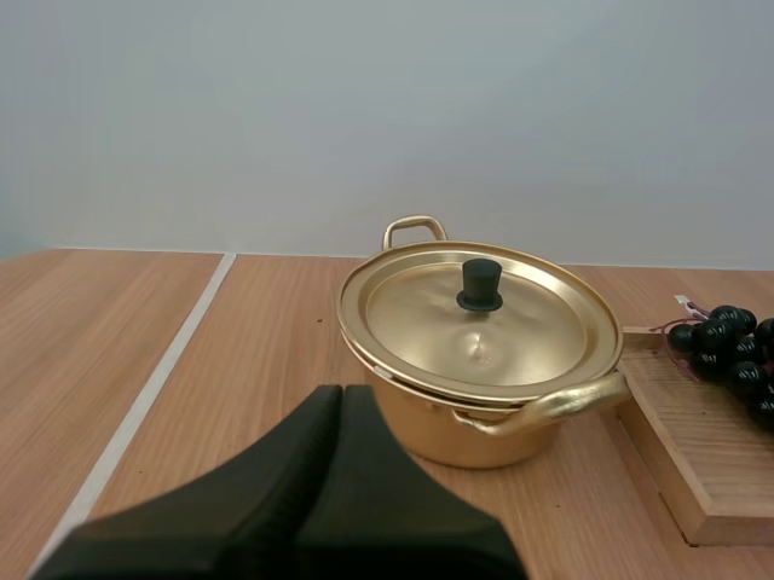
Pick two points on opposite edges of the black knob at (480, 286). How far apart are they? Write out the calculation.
True size ≈ 3.1 cm
Endpoints: (478, 311), (484, 259)
Size in pixels = √((484 - 478)² + (311 - 259)²) = 52 px
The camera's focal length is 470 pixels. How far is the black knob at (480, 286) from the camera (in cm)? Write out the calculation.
Depth = focal length · true size / size in pixels = 470 · 3.1 / 52 = 28.0 cm
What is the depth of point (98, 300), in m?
0.411
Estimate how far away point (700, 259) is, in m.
0.507
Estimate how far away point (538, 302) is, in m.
0.301
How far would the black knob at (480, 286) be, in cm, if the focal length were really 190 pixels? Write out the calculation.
Depth = focal length · true size / size in pixels = 190 · 3.1 / 52 = 11.3 cm
